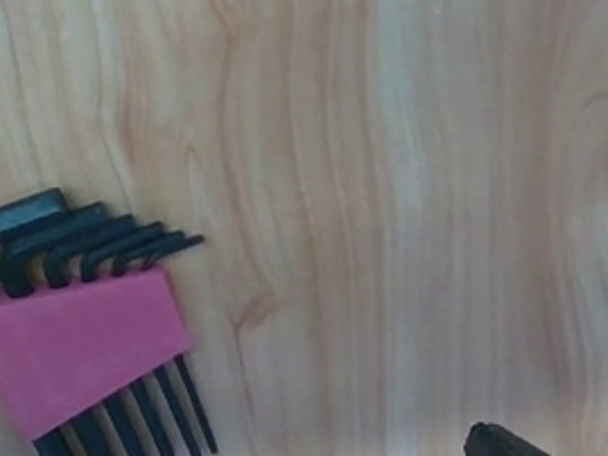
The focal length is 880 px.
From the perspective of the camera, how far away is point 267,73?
0.143m

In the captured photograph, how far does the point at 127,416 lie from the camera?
0.157m

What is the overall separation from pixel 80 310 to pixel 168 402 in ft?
0.087

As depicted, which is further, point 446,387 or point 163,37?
point 446,387

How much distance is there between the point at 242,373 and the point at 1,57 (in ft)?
0.230

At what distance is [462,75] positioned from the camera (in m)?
0.150

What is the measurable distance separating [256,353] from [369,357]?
22mm

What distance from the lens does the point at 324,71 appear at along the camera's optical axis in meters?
0.145

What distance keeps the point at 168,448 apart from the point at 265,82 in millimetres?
70

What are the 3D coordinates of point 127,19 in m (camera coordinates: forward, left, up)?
(0.135, 0.027, 0.031)

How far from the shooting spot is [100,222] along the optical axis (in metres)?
0.144

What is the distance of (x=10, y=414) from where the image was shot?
15.0 cm

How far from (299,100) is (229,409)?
60 mm

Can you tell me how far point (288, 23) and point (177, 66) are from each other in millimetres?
18

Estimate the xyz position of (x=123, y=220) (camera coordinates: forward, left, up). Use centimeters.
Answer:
(14.6, 3.0, 0.1)

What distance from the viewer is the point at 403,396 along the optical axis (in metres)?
0.173

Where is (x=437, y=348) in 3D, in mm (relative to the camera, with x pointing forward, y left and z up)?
(170, -26, -24)

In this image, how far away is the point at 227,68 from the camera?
141 mm

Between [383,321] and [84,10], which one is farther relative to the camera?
[383,321]

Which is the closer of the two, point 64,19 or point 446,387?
point 64,19

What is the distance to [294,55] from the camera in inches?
5.62
